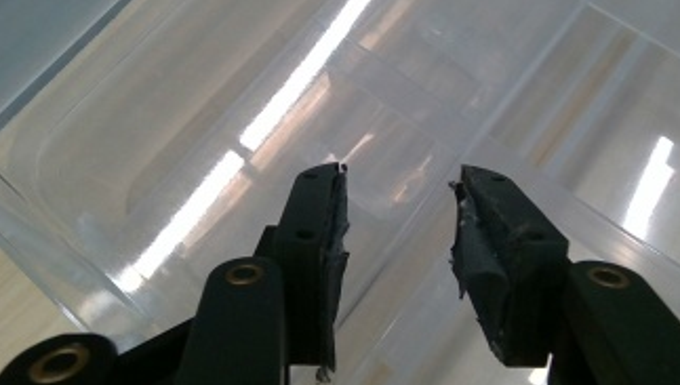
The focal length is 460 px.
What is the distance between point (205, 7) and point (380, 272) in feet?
0.705

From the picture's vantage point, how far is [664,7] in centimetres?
28.9

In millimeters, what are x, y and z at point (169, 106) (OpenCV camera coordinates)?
(-109, -55, 296)

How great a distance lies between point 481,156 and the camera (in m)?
0.271

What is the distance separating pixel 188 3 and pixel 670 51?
322mm

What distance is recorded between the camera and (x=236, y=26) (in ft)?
1.013

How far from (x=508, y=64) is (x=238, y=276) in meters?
0.265

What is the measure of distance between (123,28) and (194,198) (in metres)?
0.136

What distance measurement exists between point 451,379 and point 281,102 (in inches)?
7.48

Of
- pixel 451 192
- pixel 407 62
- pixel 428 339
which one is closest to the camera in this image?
pixel 428 339

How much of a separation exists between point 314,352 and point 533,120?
24.2cm

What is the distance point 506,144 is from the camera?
272 millimetres

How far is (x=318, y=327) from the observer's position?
7.9cm

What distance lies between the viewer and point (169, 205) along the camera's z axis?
0.278 m

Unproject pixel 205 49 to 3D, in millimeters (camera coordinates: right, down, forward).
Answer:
(-89, -95, 306)

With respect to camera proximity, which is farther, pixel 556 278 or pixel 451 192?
pixel 451 192

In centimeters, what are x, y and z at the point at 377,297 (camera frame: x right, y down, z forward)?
(2.1, 5.8, 25.4)

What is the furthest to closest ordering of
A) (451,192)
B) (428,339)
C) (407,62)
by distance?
(407,62) > (451,192) > (428,339)

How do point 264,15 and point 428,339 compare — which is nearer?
point 428,339

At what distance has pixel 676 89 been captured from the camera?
27.3cm

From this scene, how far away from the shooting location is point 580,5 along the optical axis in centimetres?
29.4

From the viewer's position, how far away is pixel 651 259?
0.247 m
